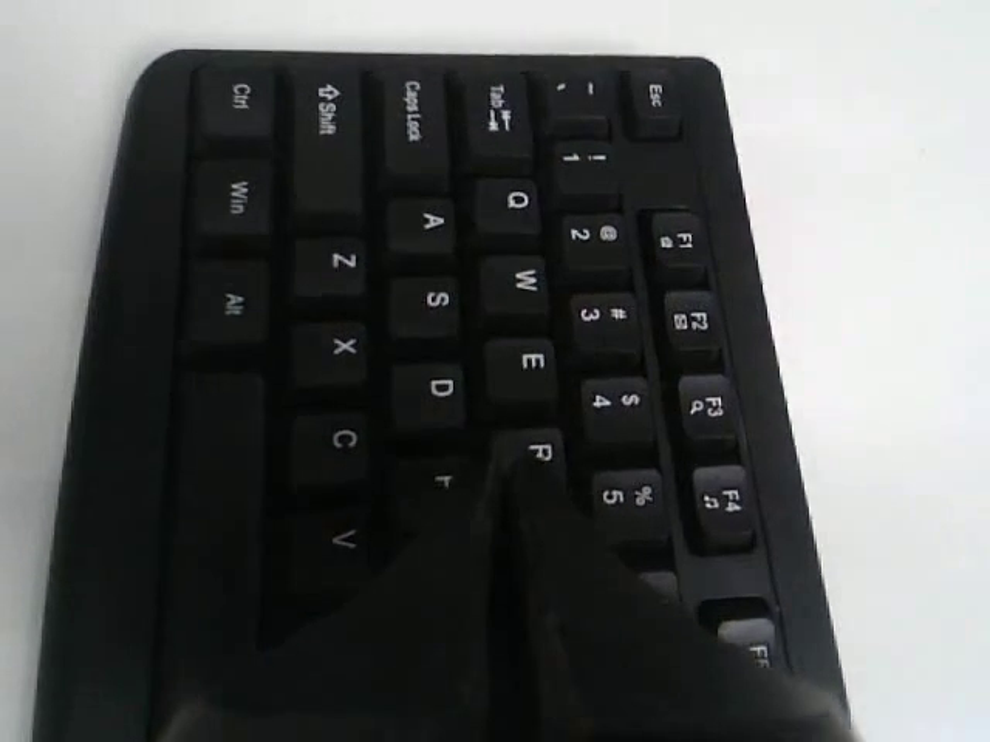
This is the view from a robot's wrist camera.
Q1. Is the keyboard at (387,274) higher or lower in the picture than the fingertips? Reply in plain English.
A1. The keyboard at (387,274) is higher in the picture.

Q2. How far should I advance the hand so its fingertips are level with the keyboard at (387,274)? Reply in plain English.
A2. Counting only the direction the gripper points, the keyboard at (387,274) is ahead of the jaw tips by 2.1 inches.

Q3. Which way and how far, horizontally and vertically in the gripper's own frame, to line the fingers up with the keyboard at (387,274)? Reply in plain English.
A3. Aligning the claw with the keyboard at (387,274) in the gripper's frame takes 0.9 inches to the left and 1.2 inches up.

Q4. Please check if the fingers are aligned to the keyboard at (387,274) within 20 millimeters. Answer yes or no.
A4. No

